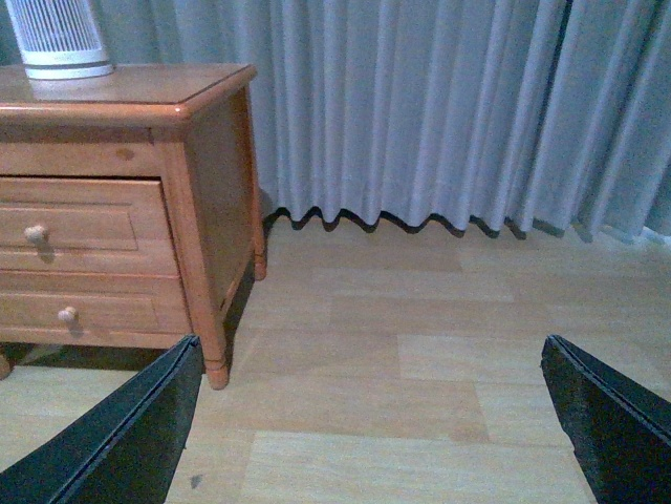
pixel (x=24, y=297) distance from viewpoint:
62.7 cm
pixel (x=490, y=290) observed depth:
105.0 cm
pixel (x=321, y=461) camera range:
64.2 cm
pixel (x=24, y=297)–pixel (x=629, y=44) distance:
135.1 cm
camera range to pixel (x=629, y=44):
98.7 cm
proximity winner pixel (x=23, y=46) vs pixel (x=409, y=126):
Pixel (x=23, y=46)
lens-to-pixel (x=615, y=141) distance:
111.0 cm
